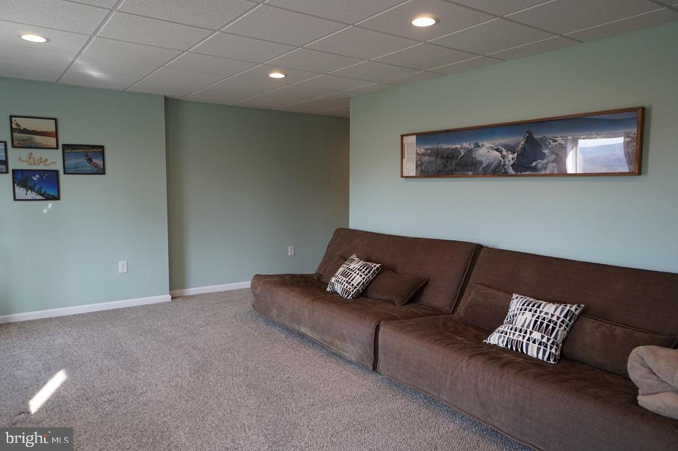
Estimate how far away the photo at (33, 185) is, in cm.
482.2
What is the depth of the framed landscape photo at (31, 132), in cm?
478.7
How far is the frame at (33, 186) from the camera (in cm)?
482.2
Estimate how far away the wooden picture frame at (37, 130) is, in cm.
478.7
